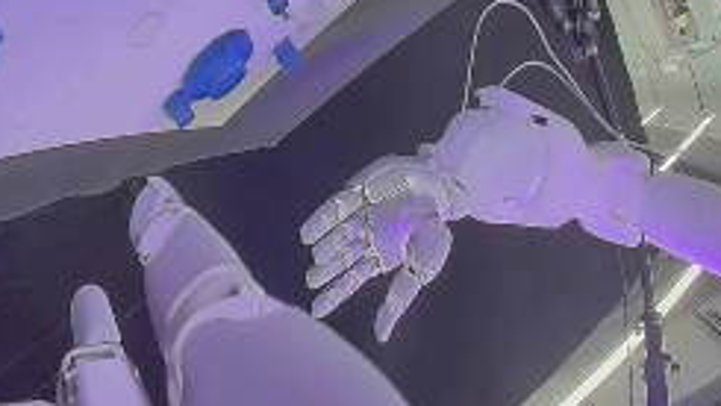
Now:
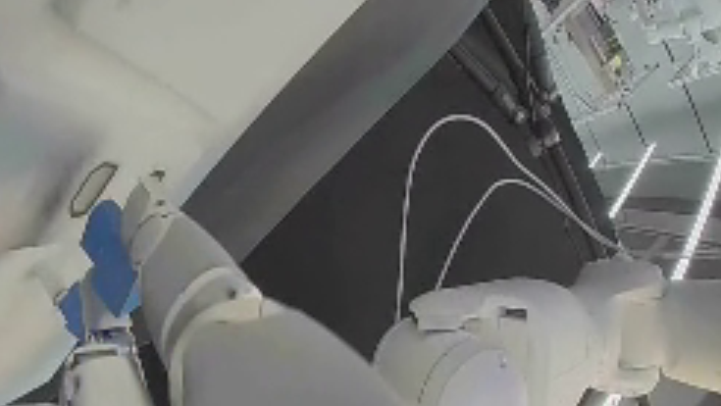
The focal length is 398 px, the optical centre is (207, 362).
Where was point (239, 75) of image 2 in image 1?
out of view
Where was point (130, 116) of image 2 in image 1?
out of view
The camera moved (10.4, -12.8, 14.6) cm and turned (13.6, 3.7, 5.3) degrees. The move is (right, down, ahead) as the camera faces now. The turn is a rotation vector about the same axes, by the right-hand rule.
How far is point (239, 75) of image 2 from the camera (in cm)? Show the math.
Same point in image 1: out of view, so can't triangulate
Depth by eye ≈ 15.3 cm
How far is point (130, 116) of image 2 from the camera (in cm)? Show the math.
Same point in image 1: out of view, so can't triangulate
Depth by eye ≈ 12.7 cm
